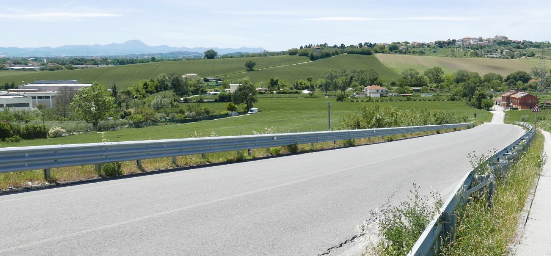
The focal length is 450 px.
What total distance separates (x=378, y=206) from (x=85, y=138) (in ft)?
190

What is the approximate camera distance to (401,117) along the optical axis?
133 ft

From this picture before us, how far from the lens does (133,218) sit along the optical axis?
21.9 ft

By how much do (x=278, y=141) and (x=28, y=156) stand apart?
30.8 feet

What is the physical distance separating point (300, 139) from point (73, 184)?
1033cm

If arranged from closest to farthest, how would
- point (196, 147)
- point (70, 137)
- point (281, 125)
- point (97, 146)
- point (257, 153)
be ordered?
point (97, 146) → point (196, 147) → point (257, 153) → point (70, 137) → point (281, 125)

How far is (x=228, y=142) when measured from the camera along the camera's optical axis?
568 inches

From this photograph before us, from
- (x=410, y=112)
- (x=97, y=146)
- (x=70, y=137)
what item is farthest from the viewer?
(x=70, y=137)

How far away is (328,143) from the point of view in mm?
22312

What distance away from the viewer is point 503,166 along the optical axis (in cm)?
915

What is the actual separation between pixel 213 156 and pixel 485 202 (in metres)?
9.09

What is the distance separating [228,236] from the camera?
5980 millimetres

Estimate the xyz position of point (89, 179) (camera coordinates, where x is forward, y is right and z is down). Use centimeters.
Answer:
(1019, -425, 117)

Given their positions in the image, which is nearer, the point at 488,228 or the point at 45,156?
the point at 488,228

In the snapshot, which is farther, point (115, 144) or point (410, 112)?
point (410, 112)

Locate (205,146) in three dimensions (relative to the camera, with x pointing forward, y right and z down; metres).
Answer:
(13.72, -2.15, 0.58)

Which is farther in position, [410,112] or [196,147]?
[410,112]

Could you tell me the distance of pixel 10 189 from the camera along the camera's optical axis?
8734 millimetres

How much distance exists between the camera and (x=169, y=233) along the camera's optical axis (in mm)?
5980

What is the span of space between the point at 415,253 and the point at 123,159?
28.5ft

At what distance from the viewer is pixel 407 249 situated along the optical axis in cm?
466

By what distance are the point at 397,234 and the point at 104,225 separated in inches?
157

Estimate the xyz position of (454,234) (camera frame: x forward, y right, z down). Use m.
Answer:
(4.98, 2.00, 1.19)
